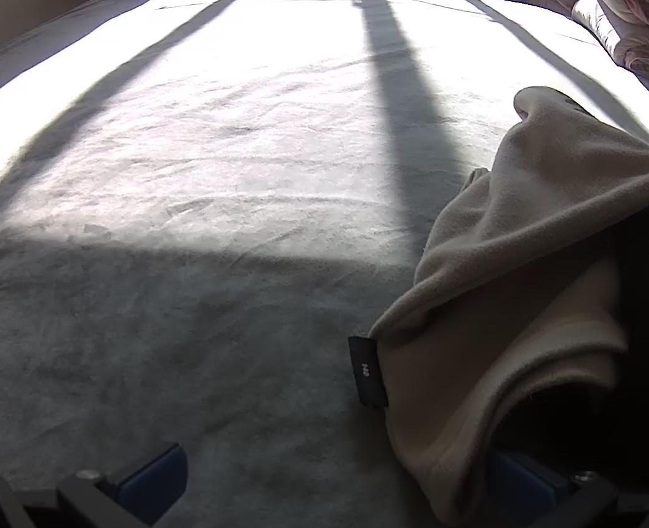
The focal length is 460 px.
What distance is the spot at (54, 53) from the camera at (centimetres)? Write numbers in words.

seventy-four centimetres

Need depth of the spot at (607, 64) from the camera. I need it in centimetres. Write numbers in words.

seventy-five centimetres

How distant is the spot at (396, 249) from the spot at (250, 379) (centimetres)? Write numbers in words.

twelve centimetres

